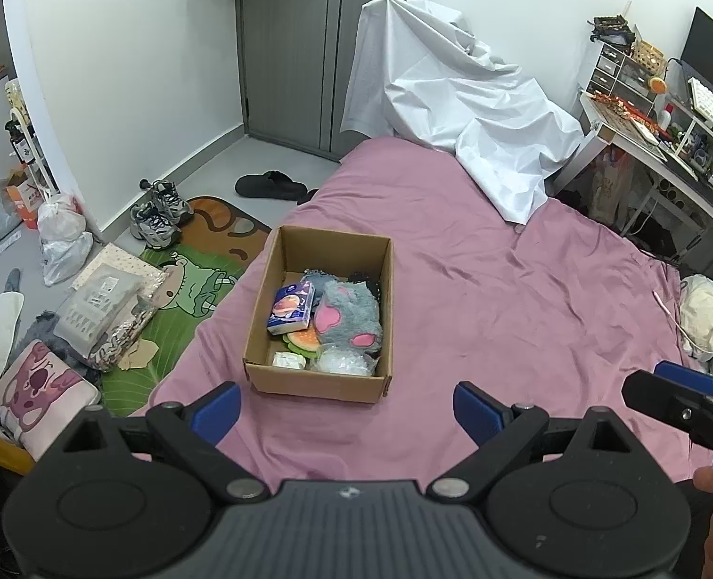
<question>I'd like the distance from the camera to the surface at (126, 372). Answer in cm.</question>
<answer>81.0 cm</answer>
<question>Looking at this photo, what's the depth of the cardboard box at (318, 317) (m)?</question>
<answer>0.414 m</answer>
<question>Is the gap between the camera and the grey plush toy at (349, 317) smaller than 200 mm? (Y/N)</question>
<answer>N</answer>
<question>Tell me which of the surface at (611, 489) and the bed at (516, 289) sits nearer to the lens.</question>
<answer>The surface at (611, 489)</answer>
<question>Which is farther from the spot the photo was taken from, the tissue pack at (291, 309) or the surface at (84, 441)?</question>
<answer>The tissue pack at (291, 309)</answer>
